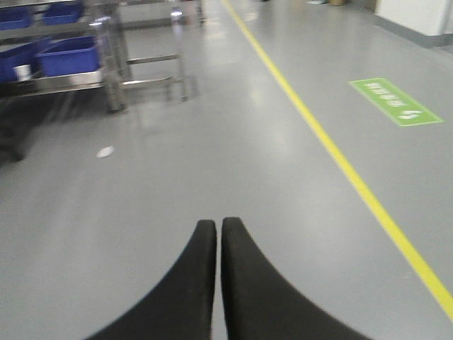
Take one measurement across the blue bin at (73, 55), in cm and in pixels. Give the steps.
Actual span: about 34.3 cm
Edges: (40, 61), (96, 52)
Span in the image = sqrt((96 - 40)^2 + (61 - 52)^2) = 57 px
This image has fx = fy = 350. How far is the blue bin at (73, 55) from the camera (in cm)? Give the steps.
Depth = focal length * actual span / span in the image = 350 * 34.3 / 57 = 210.6 cm
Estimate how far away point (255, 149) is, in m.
2.015
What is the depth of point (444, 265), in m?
1.261
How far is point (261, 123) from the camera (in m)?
2.273
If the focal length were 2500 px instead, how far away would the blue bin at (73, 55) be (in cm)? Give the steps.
Depth = focal length * actual span / span in the image = 2500 * 34.3 / 57 = 1504.4 cm
